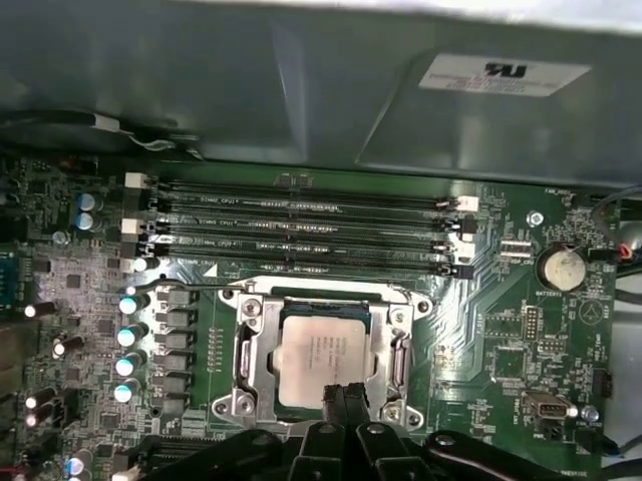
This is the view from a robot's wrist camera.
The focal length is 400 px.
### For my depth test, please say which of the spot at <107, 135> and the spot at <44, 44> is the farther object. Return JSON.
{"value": "spot at <107, 135>"}

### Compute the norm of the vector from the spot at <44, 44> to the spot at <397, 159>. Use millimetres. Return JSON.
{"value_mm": 127}

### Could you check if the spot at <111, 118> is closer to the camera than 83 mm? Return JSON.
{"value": false}

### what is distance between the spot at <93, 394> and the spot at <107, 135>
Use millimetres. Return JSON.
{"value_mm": 124}

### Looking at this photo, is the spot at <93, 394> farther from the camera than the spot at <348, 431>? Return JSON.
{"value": true}

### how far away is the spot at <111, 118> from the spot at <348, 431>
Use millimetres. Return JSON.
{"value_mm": 137}

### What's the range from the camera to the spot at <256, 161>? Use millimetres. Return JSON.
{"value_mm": 193}

